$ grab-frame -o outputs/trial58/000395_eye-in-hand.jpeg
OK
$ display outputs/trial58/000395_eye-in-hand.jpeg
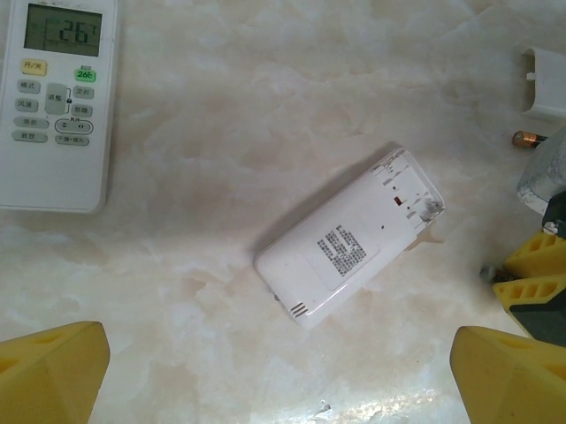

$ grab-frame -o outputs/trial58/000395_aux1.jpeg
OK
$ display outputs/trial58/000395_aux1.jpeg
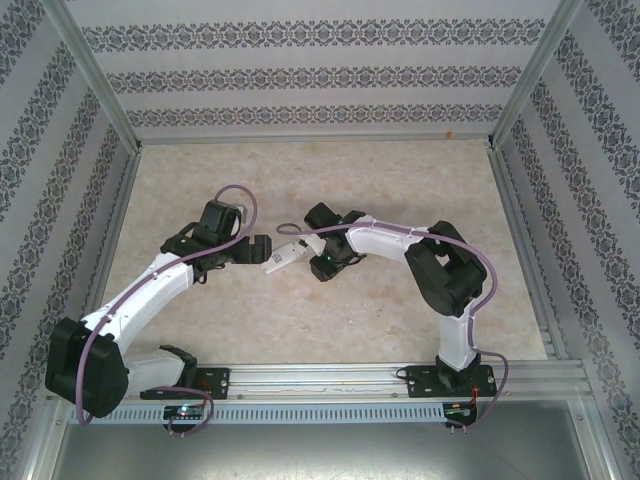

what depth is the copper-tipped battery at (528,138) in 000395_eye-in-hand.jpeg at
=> 256 mm
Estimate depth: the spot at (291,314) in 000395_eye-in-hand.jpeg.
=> 202 mm
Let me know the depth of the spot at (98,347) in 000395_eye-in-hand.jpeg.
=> 90 mm
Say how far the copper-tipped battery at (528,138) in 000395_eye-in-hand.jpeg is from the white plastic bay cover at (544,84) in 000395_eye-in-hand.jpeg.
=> 53 mm
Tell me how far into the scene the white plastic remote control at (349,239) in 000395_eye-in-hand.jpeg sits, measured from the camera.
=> 209 mm
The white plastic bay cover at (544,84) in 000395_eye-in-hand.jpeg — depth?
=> 270 mm
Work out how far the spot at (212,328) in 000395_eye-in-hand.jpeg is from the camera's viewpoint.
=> 204 mm
